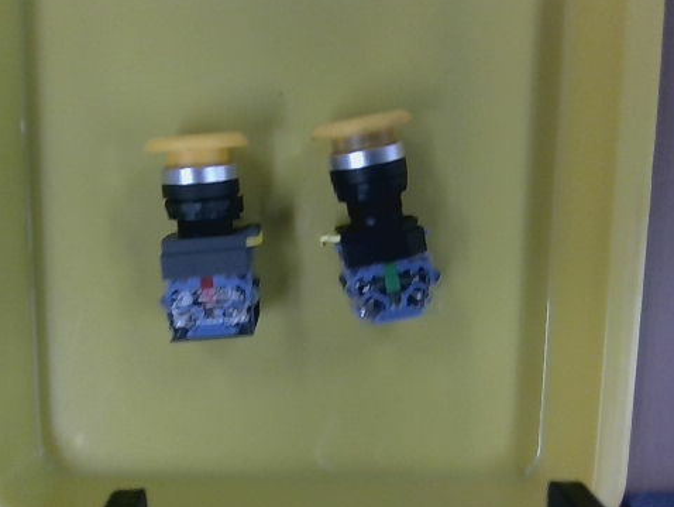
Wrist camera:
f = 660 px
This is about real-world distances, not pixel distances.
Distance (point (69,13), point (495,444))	24.9 cm
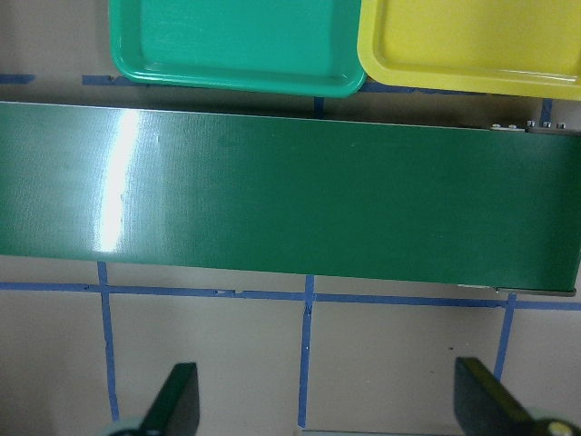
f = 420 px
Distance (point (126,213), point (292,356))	26.4 cm
